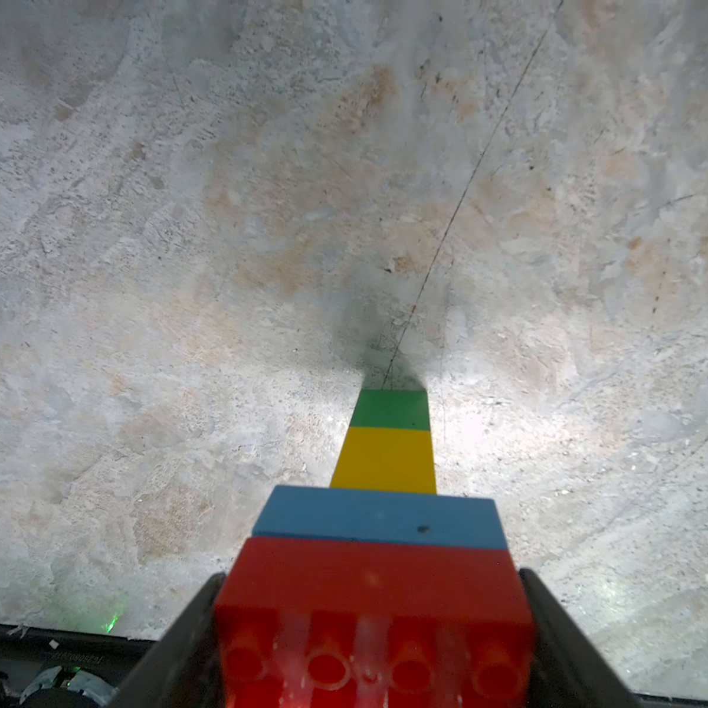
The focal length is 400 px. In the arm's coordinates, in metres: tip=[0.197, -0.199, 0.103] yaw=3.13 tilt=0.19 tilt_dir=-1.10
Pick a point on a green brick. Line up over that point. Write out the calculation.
Green brick: at (385, 409)
Going straight down, the gripper lands at: (373, 586)
Error right in the picture ≈ -0.002 m
Error up in the picture ≈ 0.010 m
Picture right, in the arm's axes = (cos(yaw), sin(yaw)) = (cos(3.13), sin(3.13)) = (-1.000, 0.012)
Picture up, in the arm's axes = (-sin(yaw), cos(yaw)) = (-0.012, -1.000)
Move = error right × picture right + error up × picture up = -0.002 × (-1.000, 0.012) + 0.010 × (-0.012, -1.000) = (0.002, -0.010) m
Goal = tip + move = (0.197, -0.199) + (0.002, -0.010) = (0.199, -0.209) m
Distance to move = √(0.002² + (-0.010)²) = 0.010 m
Already lined up (within 0.02 m)? 0.010 < 0.02, so yes
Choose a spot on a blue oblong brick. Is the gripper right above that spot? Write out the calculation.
Blue oblong brick: at (306, 512)
Going straight down, the gripper lands at: (373, 586)
Error right in the picture ≈ -0.019 m
Error up in the picture ≈ 0.011 m
Picture right, in the arm's axes = (cos(yaw), sin(yaw)) = (cos(3.13), sin(3.13)) = (-1.000, 0.012)
Picture up, in the arm's axes = (-sin(yaw), cos(yaw)) = (-0.012, -1.000)
Move = error right × picture right + error up × picture up = -0.019 × (-1.000, 0.012) + 0.011 × (-0.012, -1.000) = (0.019, -0.011) m
Goal = tip + move = (0.197, -0.199) + (0.019, -0.011) = (0.216, -0.210) m
Distance to move = √(0.019² + (-0.011)²) = 0.022 m
Lined up (within 0.02 m)? 0.022 ≥ 0.02, so no
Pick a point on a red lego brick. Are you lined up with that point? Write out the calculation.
Red lego brick: at (350, 623)
Going straight down, the gripper lands at: (373, 586)
Error right in the picture ≈ -0.003 m
Error up in the picture ≈ 0.009 m (as if seen from straight overhead; perspective puts the point's pixel below the landing spot)
Picture right, in the arm's axes = (cos(yaw), sin(yaw)) = (cos(3.13), sin(3.13)) = (-1.000, 0.012)
Picture up, in the arm's axes = (-sin(yaw), cos(yaw)) = (-0.012, -1.000)
Move = error right × picture right + error up × picture up = -0.003 × (-1.000, 0.012) + 0.009 × (-0.012, -1.000) = (0.003, -0.009) m
Goal = tip + move = (0.197, -0.199) + (0.003, -0.009) = (0.200, -0.208) m
Distance to move = √(0.003² + (-0.009)²) = 0.009 m
Lined up (within 0.02 m)? 0.009 < 0.02, so yes
